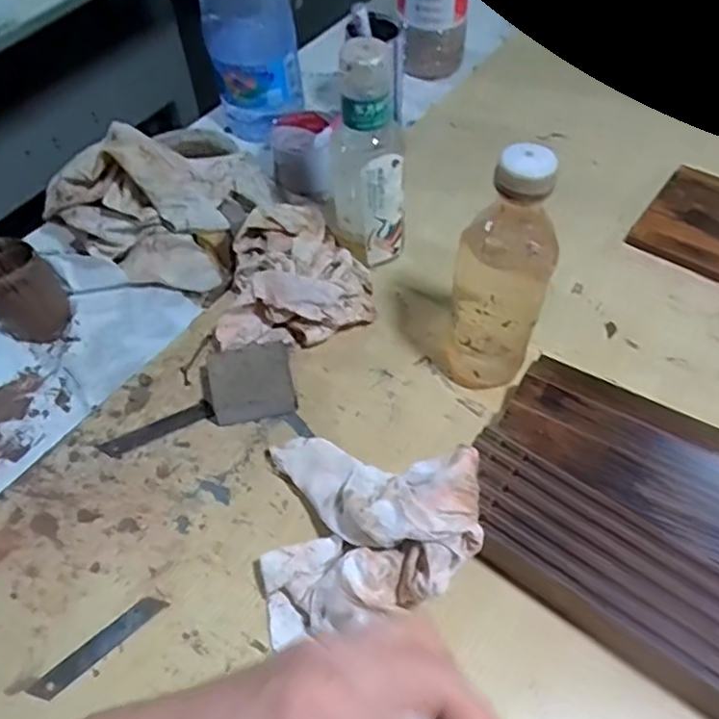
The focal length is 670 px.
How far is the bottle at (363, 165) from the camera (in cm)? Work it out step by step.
Endpoints: (364, 37), (369, 267)
True size ≈ 20.6 cm
Size in pixels = √((369 - 364)² + (267 - 37)²) = 230 px
Distance = focal length × true size / size in pixels = 670 × 20.6 / 230 = 60.0 cm
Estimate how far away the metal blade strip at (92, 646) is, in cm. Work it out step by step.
Endpoints: (35, 696), (160, 599)
True size ≈ 11.0 cm
Size in pixels = √((160 - 35)² + (696 - 599)²) = 158 px
Distance = focal length × true size / size in pixels = 670 × 11.0 / 158 = 46.6 cm
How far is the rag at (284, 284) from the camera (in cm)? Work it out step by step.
Endpoints: (220, 317), (375, 317)
True size ≈ 14.7 cm
Size in pixels = 375 - 220 = 155 px
Distance = focal length × true size / size in pixels = 670 × 14.7 / 155 = 63.5 cm
